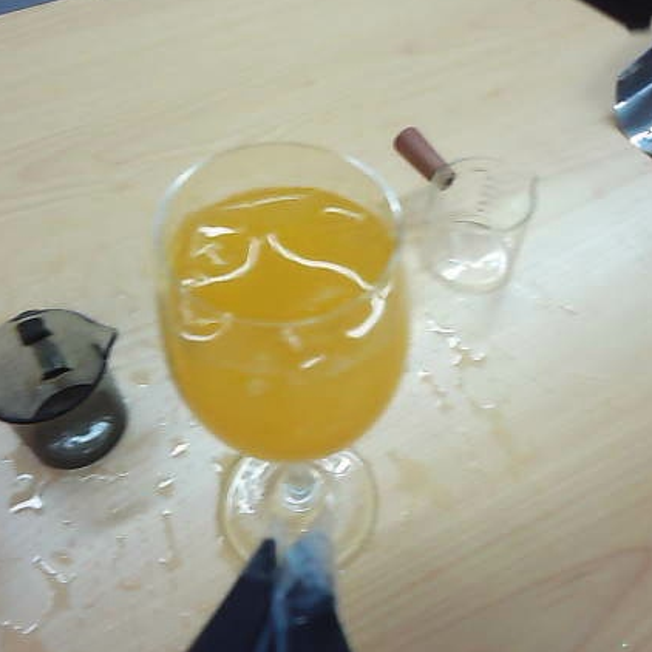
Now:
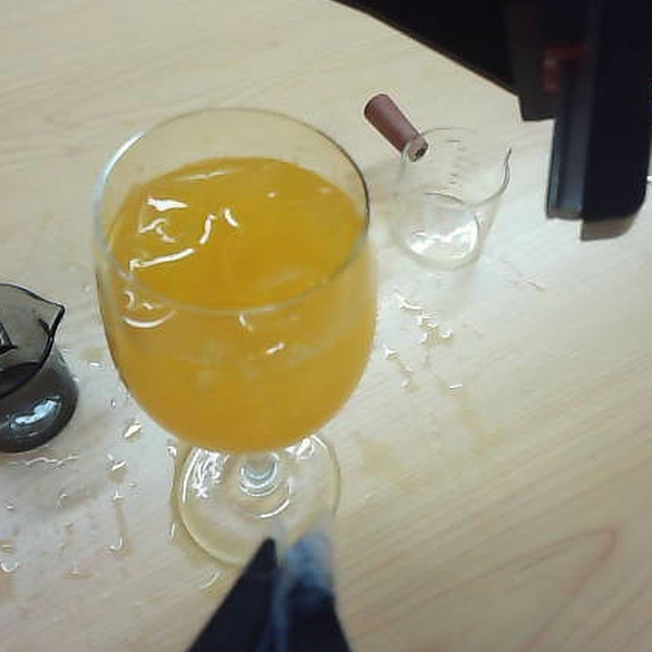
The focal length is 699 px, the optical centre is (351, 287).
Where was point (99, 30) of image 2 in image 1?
[145, 73]
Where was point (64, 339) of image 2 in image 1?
[115, 361]
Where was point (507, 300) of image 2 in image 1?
[537, 322]
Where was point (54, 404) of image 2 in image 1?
[105, 424]
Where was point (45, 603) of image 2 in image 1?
[98, 613]
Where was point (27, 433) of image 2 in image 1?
[80, 451]
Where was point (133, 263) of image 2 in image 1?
[188, 283]
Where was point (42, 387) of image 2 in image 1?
[94, 407]
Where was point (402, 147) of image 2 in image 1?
[430, 177]
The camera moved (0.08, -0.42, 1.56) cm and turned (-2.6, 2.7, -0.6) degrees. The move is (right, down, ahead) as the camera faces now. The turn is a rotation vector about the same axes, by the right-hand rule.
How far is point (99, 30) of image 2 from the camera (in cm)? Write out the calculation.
Same point in image 1: (145, 73)
Lens distortion: small
Without the rotation = (145, 73) rotated by (2.6, -2.7, 0.6) degrees = (108, 32)
Disparity in x = 108 - 99 = 9 px, too small to triangulate
Depth by eye ≈ 50.4 cm
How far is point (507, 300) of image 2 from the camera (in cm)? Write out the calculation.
Same point in image 1: (537, 322)
Lens distortion: small
Without the rotation = (537, 322) rotated by (2.6, -2.7, 0.6) degrees = (502, 292)
Disparity in y = 292 - 300 = -8 px, too small to triangulate
Depth by eye ≈ 39.9 cm
